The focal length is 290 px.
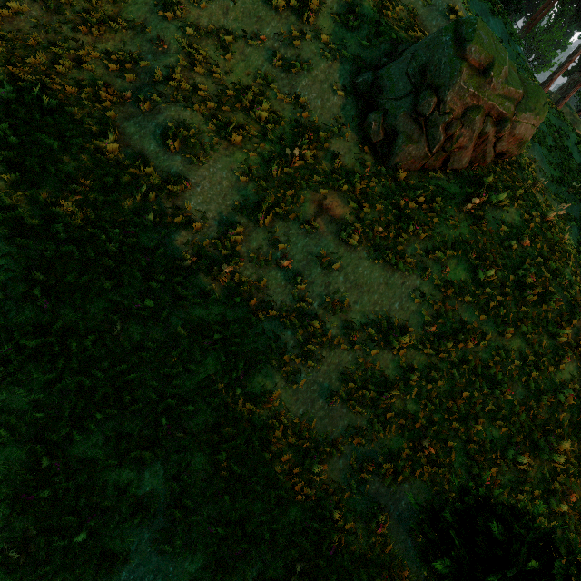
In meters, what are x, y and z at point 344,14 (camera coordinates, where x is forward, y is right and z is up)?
(9.89, 1.84, 9.38)

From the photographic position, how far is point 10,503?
555cm

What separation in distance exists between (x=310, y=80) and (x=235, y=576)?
14.1m

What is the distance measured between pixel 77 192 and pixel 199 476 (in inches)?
294

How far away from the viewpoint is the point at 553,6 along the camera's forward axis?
54094 mm

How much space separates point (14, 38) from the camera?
7.26m

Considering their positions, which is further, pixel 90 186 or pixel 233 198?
pixel 233 198

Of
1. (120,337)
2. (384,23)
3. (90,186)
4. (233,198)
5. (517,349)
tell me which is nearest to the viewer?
(120,337)

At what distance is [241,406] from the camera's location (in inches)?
309

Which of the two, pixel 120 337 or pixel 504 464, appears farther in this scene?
pixel 504 464

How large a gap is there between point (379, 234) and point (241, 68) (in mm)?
6840

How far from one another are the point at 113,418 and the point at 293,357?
15.1 ft

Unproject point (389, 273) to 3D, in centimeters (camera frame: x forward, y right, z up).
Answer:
(918, 314, 53)

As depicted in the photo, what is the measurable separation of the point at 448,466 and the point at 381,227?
753 centimetres

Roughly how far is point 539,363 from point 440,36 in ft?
34.2

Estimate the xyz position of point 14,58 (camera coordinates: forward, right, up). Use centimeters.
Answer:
(711, -674, 567)

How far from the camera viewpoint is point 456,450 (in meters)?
8.86

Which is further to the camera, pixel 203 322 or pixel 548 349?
pixel 548 349

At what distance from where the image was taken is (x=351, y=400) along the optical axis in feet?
28.7

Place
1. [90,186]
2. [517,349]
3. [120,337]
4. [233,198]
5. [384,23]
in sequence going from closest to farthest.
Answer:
[120,337] → [90,186] → [233,198] → [517,349] → [384,23]

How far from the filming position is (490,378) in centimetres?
926

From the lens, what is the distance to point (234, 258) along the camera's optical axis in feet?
27.2

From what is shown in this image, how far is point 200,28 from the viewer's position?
870 cm
